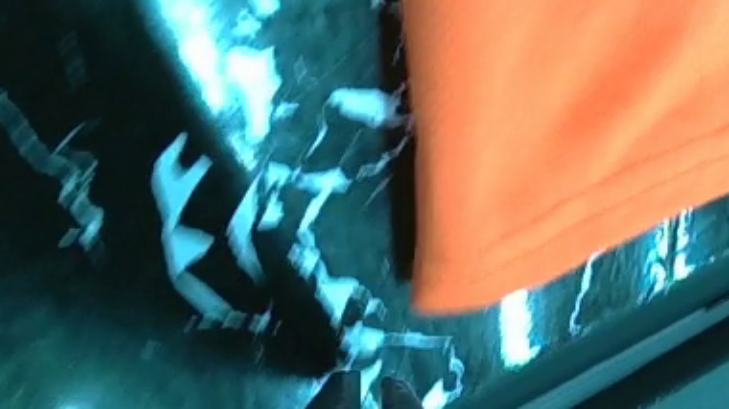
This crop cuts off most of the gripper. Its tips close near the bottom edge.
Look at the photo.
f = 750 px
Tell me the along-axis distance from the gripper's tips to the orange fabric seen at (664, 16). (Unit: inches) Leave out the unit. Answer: 1.8
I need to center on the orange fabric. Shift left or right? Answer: right
